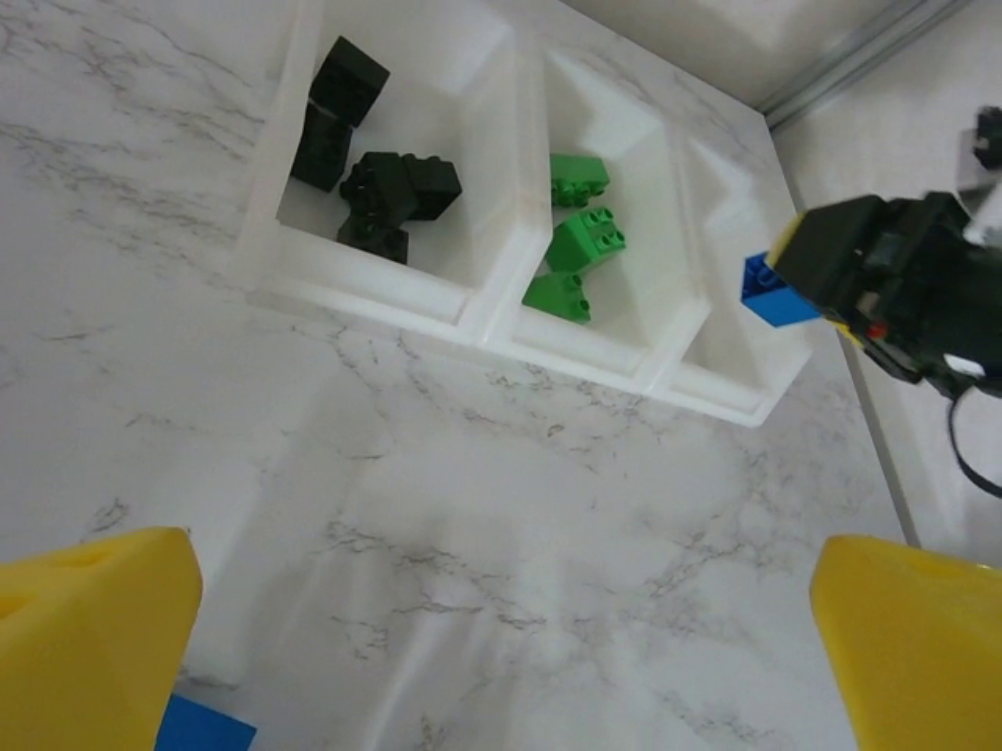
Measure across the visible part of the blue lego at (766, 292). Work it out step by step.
Real size ≈ 4.4 cm
Edges: (745, 268), (794, 323)
Apparent size = √((794 - 745)² + (323 - 268)²) = 74 px
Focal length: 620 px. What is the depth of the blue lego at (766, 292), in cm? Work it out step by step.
Depth = focal length × real size / apparent size = 620 × 4.4 / 74 = 36.9 cm
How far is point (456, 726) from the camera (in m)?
0.269
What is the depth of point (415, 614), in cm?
27.6
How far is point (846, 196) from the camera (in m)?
0.693
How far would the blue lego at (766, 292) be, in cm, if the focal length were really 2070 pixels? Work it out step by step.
Depth = focal length × real size / apparent size = 2070 × 4.4 / 74 = 123.1 cm
